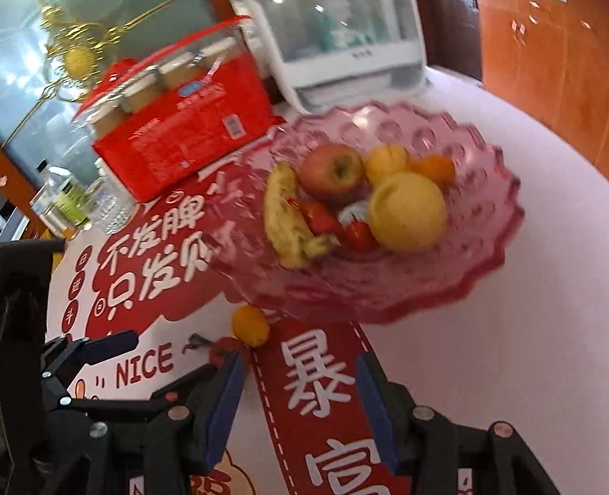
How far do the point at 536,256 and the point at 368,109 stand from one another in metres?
0.24

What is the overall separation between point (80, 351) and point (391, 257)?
0.26 metres

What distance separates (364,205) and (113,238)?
16.94 inches

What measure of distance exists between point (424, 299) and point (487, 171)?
15.2cm

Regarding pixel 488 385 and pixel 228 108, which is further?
pixel 228 108

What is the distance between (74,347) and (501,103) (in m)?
0.67

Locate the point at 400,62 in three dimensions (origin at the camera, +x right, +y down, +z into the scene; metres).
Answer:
(0.154, -0.307, 0.371)

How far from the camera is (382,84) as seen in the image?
1.395 feet

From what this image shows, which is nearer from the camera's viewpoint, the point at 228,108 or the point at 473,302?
the point at 473,302

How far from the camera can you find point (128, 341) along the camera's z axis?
7.63 inches

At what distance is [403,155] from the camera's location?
24.4cm

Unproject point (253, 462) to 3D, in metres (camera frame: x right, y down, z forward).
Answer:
(-0.039, 0.161, 0.166)

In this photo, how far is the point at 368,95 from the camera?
1.431 feet

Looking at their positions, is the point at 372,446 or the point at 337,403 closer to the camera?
the point at 372,446

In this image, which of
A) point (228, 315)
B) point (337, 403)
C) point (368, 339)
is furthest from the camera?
point (228, 315)

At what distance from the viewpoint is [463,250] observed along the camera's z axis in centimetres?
18.4

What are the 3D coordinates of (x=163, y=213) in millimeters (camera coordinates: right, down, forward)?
(-225, -60, 413)

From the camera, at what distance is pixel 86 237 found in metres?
0.49

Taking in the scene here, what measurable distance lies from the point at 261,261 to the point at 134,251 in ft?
0.89

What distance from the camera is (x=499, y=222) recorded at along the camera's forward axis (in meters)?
0.17

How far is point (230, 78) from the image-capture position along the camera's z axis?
1.212 ft

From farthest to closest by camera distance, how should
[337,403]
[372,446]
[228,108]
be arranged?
[228,108] → [337,403] → [372,446]

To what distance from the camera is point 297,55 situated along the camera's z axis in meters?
0.36
